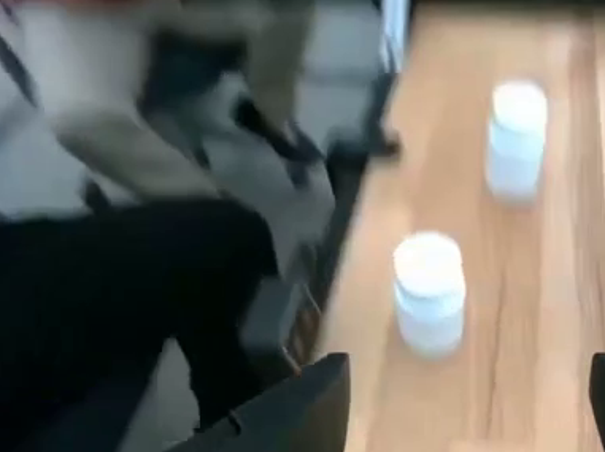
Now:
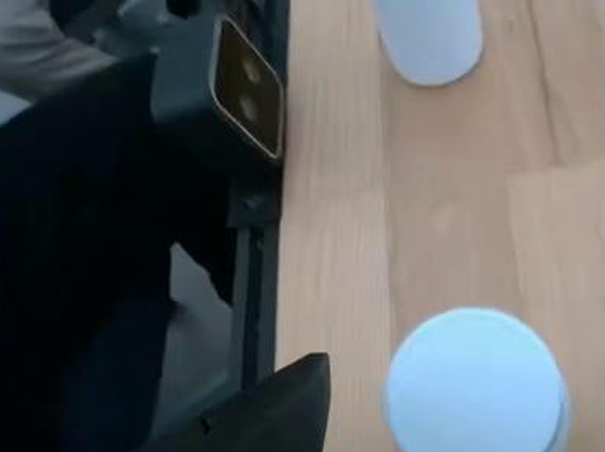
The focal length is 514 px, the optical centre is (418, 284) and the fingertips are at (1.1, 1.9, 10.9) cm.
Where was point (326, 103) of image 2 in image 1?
[348, 341]
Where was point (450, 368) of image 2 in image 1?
out of view
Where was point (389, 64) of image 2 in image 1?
[397, 328]
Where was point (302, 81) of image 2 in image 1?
[339, 319]
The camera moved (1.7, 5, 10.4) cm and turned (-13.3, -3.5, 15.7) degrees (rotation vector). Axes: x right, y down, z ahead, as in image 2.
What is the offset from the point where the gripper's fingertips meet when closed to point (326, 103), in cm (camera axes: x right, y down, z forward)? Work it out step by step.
Same point in image 1: (348, 341)
Lens distortion: small
Without the rotation = (348, 341) rotated by (13.3, 3.5, -15.7) degrees = (381, 235)
Disparity in y = 235 - 103 = 132 px
Pixels from centre = 235 - 284 = -49 px
Depth = (focal length * move down - pixels from centre * move ahead) / disparity = (514 * 5 - (-49) * 10.4) / 132 = (2570 - (-509.6)) / 132 = 3079.6 / 132 = 23.3 cm
Right of the camera = (x - centre x) * depth / focal length = (326 - 418) * 23.3 / 514 = -4.2 cm
Down from the camera = (y - centre y) * depth / focal length = (103 - 284) * 23.3 / 514 = -8.2 cm
Offset = (right, down, depth) - fingertips = (-4.2, -8.2, 23.3) - (1.1, 1.9, 10.9) = (-5.3, -10.1, 12.4) cm
Between the fingers? no
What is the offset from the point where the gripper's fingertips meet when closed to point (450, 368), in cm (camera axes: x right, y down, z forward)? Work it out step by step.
Same point in image 1: out of view, so can't triangulate
Depth by eye: about 9.9 cm
Right of the camera = (x - centre x) * depth / focal length = (450 - 418) * 9.9 / 514 = 0.6 cm
Down from the camera = (y - centre y) * depth / focal length = (368 - 284) * 9.9 / 514 = 1.6 cm
Offset = (right, down, depth) - fingertips = (0.6, 1.6, 9.9) - (1.1, 1.9, 10.9) = (-0.5, -0.3, -1.0) cm
Between the fingers? yes
